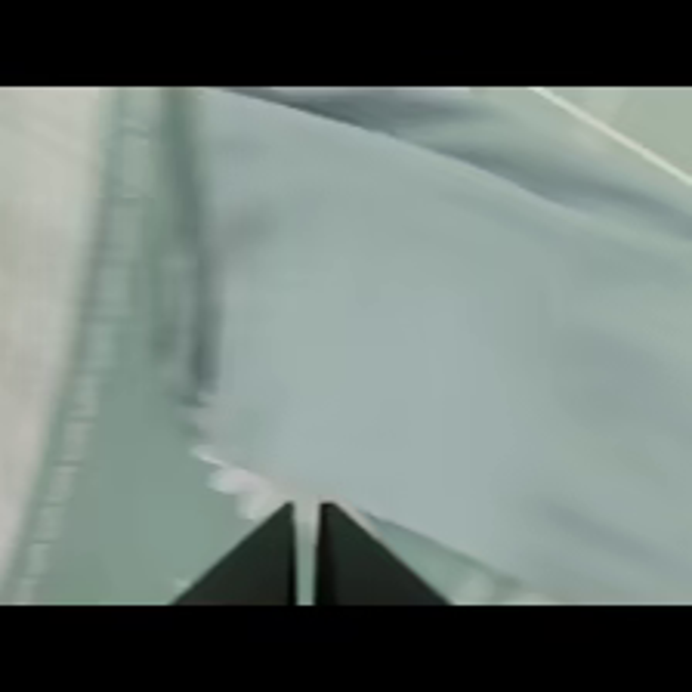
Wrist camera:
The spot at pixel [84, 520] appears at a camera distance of 463mm.
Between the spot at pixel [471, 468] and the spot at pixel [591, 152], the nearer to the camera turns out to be the spot at pixel [591, 152].
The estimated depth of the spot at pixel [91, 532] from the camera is 465mm.
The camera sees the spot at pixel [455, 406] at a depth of 384mm.
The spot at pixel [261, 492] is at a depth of 428mm.
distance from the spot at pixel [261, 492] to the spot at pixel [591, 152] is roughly 255mm
